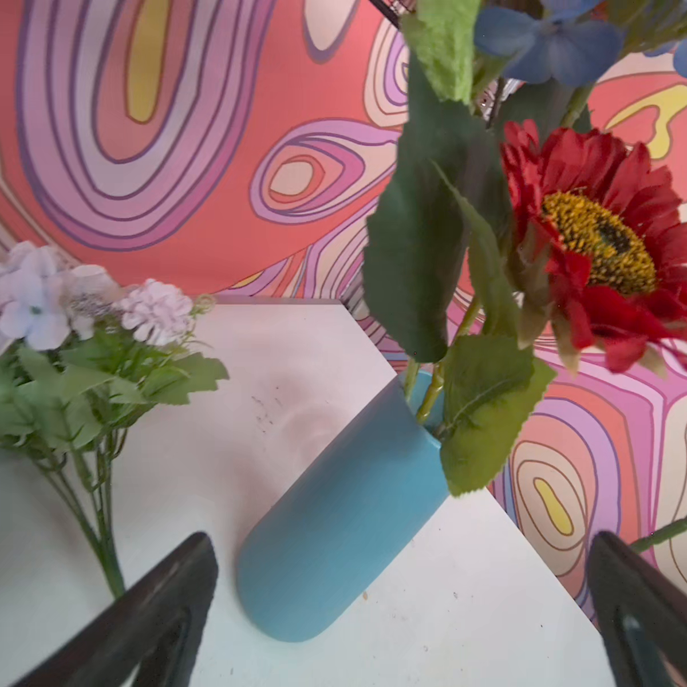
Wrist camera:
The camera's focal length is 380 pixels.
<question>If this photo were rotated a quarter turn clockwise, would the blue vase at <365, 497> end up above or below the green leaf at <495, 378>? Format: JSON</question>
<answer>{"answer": "above"}</answer>
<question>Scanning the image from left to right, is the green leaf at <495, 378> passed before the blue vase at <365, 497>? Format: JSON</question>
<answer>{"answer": "no"}</answer>
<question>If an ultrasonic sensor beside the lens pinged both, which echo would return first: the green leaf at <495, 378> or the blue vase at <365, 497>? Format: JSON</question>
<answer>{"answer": "the green leaf"}</answer>
